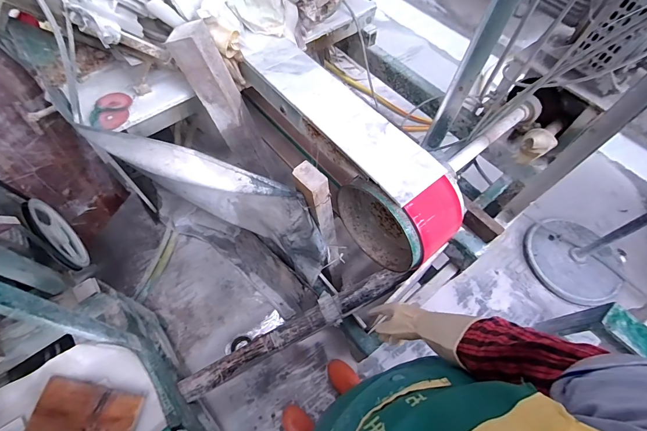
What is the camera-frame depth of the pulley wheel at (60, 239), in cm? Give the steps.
Edges: (28, 199), (82, 269)
Physical size across the line of sight ≈ 22.2 cm
Apparent size = √((82 - 28)² + (269 - 199)²) = 88 px
Focal length ≈ 330 px
Depth = focal length × physical size / apparent size = 330 × 22.2 / 88 = 83.2 cm
